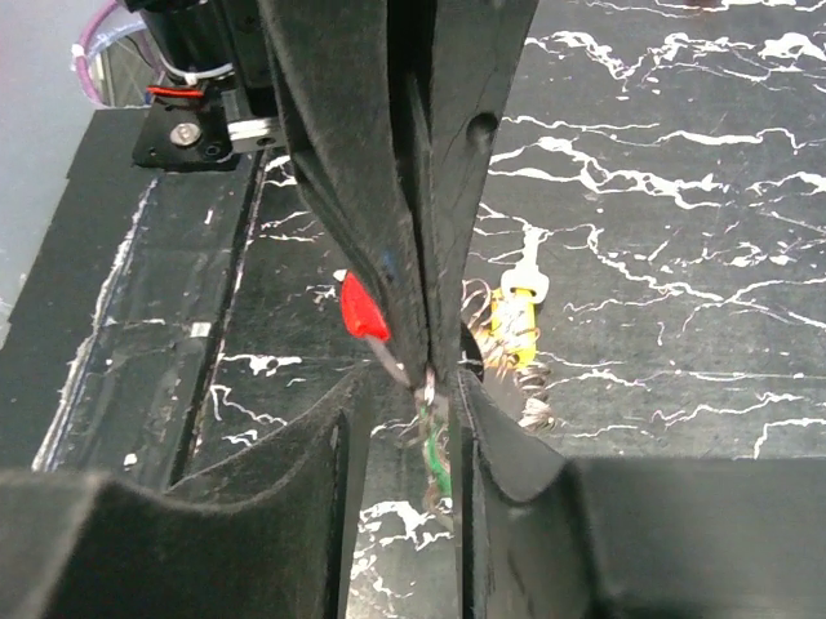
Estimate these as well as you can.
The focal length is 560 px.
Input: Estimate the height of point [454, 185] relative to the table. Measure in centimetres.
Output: 16 centimetres.
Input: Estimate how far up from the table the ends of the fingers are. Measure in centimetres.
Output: 13 centimetres.
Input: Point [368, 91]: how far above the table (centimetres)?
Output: 19 centimetres.
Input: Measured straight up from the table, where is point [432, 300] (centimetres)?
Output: 13 centimetres.
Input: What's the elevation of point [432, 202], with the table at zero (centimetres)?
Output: 16 centimetres.
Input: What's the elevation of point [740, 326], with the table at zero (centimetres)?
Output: 0 centimetres.
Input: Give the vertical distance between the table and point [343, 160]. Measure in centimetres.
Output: 17 centimetres.
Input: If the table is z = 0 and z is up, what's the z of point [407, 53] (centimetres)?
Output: 19 centimetres.
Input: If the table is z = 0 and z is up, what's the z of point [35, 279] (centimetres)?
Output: 0 centimetres.
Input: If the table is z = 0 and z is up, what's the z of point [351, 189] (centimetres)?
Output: 17 centimetres.
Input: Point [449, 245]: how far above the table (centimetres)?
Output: 15 centimetres.
